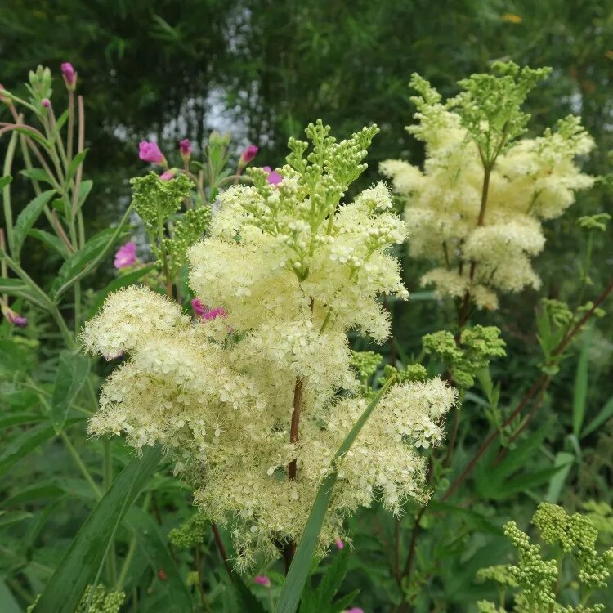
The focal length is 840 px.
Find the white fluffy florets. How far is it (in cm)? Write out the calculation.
Position in the image: (269, 364)
Opposite edges: (249, 563), (298, 164)
Span in pixels = √((298 - 249)² + (563 - 164)²) = 402 px
Actual span ≈ 15.1 cm
Depth = focal length · actual span / span in pixels = 840 · 15.1 / 402 = 31.6 cm
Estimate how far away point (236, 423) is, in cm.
32.1
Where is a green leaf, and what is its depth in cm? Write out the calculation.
Position in the image: (67, 385)
Opposite edges: (55, 432), (77, 353)
Span in pixels = √((77 - 55)² + (432 - 353)²) = 82 px
Actual span ≈ 3.4 cm
Depth = focal length · actual span / span in pixels = 840 · 3.4 / 82 = 34.8 cm
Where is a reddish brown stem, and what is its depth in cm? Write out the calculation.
Position in the image: (295, 426)
Opposite edges: (290, 481), (298, 377)
Span in pixels = √((298 - 290)² + (481 - 377)²) = 104 px
Actual span ≈ 4.0 cm
Depth = focal length · actual span / span in pixels = 840 · 4.0 / 104 = 32.3 cm
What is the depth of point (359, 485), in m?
0.314
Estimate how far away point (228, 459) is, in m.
0.316
